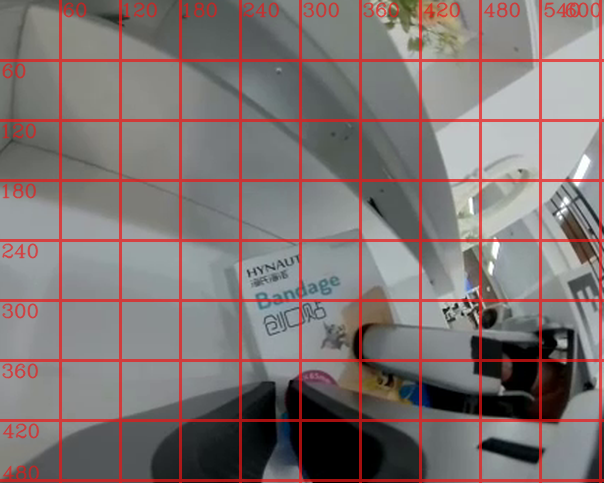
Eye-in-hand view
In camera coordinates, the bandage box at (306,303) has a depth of 4.7 in.
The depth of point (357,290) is 5.0 in.
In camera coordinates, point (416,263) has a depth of 13.6 in.
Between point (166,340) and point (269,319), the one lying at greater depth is point (269,319).
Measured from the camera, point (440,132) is 19.3 in away.
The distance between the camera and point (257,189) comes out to 6.1 in.
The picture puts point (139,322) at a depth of 3.1 in.
